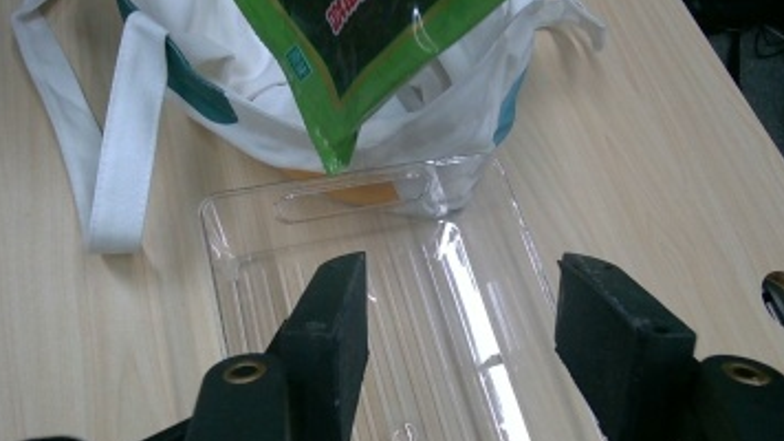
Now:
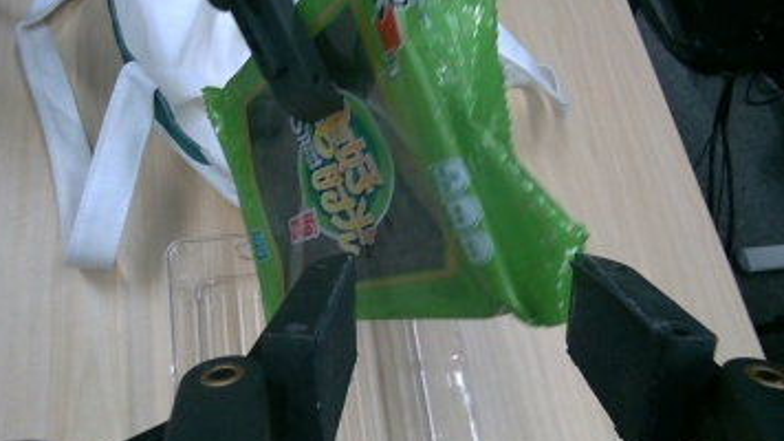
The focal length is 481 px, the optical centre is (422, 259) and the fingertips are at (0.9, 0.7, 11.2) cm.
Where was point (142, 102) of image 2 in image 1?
[152, 58]
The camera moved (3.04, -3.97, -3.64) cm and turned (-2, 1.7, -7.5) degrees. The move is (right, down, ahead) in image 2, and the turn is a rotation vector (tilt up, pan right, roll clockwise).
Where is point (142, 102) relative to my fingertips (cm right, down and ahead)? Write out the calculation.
Same point in image 1: (152, 58)
Lens distortion: small
Without the rotation = (152, 58) rotated by (2, -1.7, 7.5) degrees = (159, -1)
Shift in y = -1 - 102 = -103 px
Pixels from centre = -1 - 259 = -260 px
Depth = (focal length · move down - pixels from centre · move ahead) / shift = (481 · (-3.97) - (-260) · (-3.64)) / (-103) = (-1909.57 - 946.4) / (-103) = -2855.97 / (-103) = 27.7 cm
Right of the camera ≈ -16.3 cm
Down from the camera ≈ -9.2 cm
From the fingertips = (right, down, depth) - fingertips = (-16.3, -9.2, 27.7) - (0.9, 0.7, 11.2) = (-17.2, -9.9, 16.5) cm
Between the fingers? no
